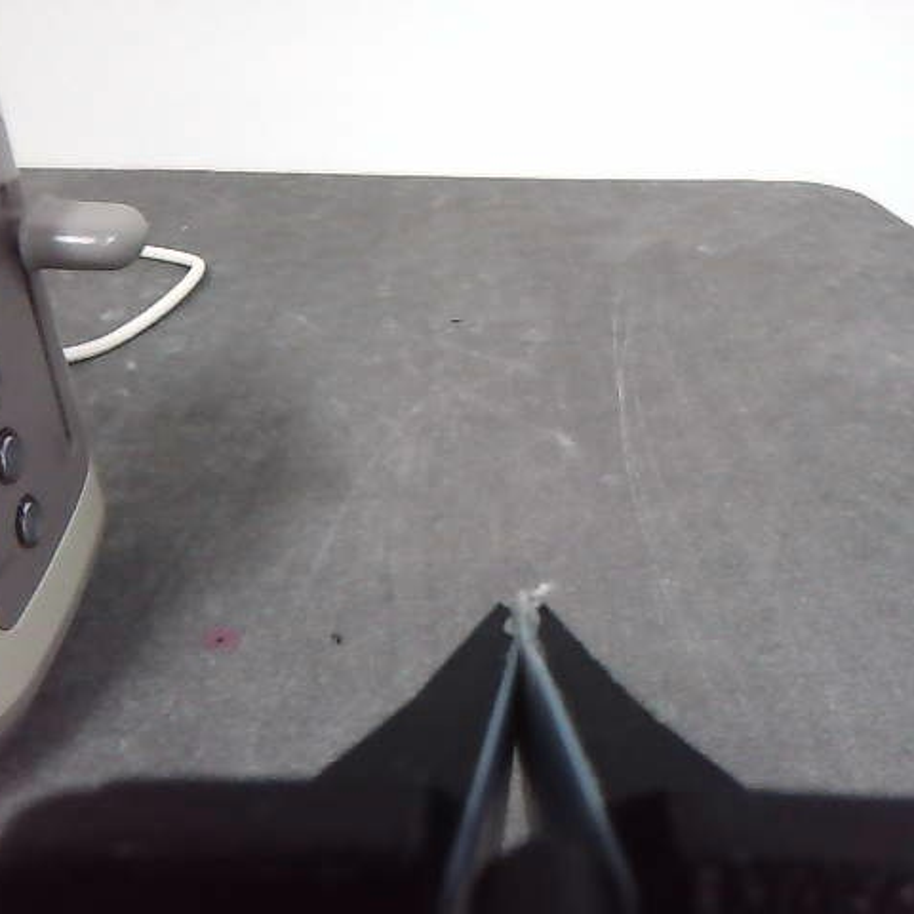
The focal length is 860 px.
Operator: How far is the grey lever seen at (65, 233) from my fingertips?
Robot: 17.1 centimeters.
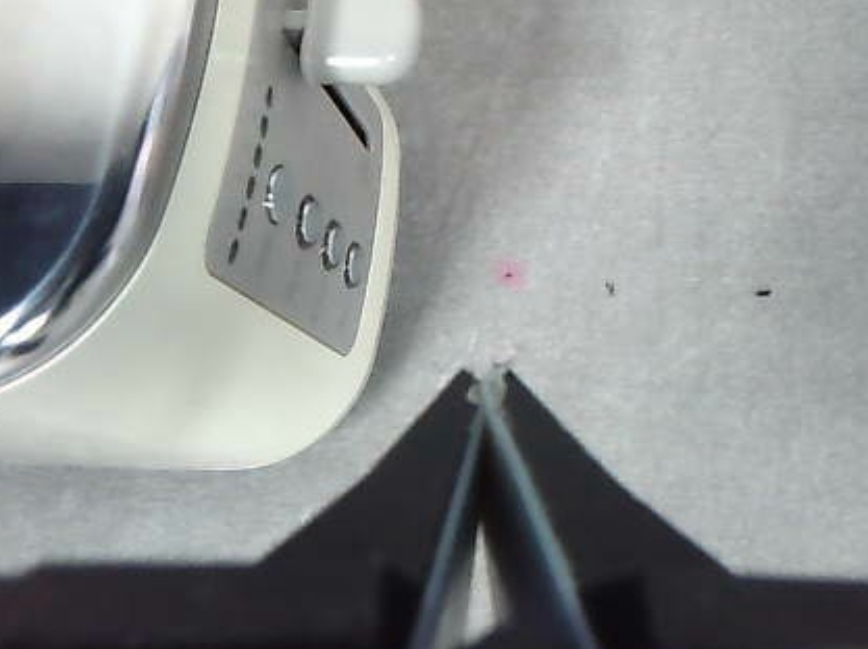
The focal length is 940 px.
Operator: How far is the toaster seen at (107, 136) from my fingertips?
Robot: 9.4 centimeters.
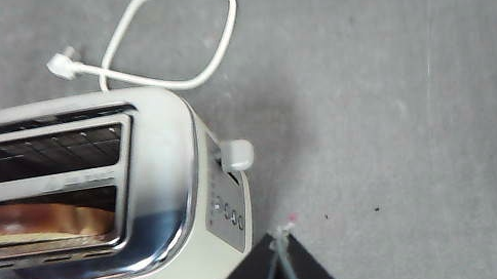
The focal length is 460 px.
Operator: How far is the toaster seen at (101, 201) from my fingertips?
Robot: 26.3 centimeters.
